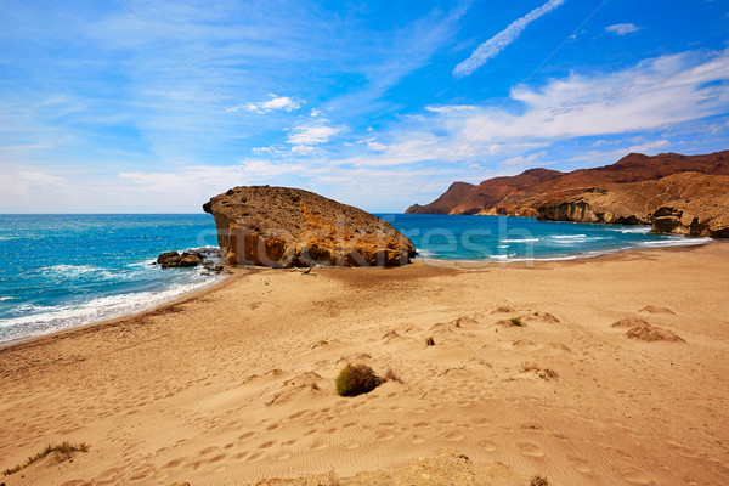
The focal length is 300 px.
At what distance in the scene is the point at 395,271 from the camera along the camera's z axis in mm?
20266

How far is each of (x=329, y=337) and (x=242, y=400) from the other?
3822 millimetres

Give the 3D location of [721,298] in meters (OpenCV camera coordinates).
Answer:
(13.54, 2.10, 11.30)

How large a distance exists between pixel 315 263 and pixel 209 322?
412 inches

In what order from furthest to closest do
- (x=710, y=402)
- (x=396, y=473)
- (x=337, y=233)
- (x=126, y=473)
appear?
(x=337, y=233)
(x=710, y=402)
(x=126, y=473)
(x=396, y=473)

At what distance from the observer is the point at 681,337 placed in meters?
7.29

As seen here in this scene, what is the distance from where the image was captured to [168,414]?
221 inches

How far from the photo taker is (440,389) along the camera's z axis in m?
5.06

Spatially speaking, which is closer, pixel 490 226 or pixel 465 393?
pixel 465 393

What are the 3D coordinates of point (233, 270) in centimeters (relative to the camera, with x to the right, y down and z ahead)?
(-941, 197, 2145)

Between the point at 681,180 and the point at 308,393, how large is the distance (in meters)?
88.6

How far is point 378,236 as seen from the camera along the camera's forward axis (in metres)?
23.3

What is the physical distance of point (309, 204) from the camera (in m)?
25.6

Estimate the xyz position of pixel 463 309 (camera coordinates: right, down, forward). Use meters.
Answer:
(3.70, 2.48, 11.13)

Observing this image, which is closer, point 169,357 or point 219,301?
point 169,357

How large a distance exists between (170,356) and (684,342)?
524 inches

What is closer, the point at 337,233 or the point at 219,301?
the point at 219,301

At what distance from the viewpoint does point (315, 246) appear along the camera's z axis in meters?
21.5

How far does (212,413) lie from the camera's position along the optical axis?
532 centimetres

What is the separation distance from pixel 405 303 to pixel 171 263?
2059cm

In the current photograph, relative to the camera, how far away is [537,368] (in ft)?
18.0

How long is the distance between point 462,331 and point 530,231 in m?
56.1

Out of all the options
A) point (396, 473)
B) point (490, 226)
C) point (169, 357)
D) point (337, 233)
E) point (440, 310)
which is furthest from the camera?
point (490, 226)
